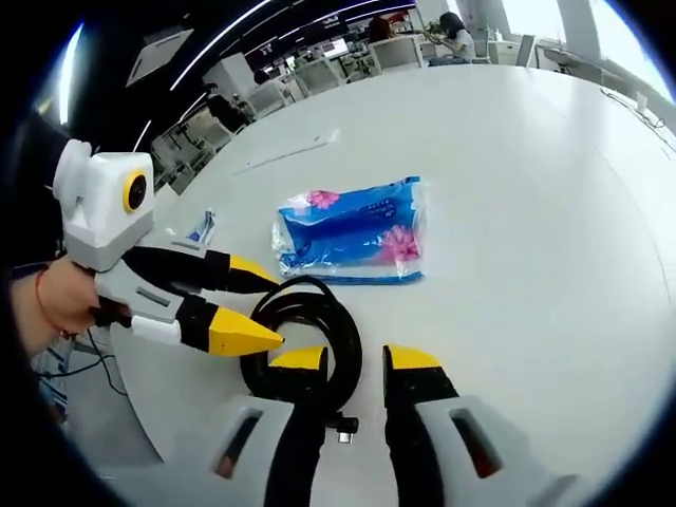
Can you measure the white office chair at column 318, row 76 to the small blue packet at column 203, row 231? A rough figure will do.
92 inches
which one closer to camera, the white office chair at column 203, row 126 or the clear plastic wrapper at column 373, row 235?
The clear plastic wrapper
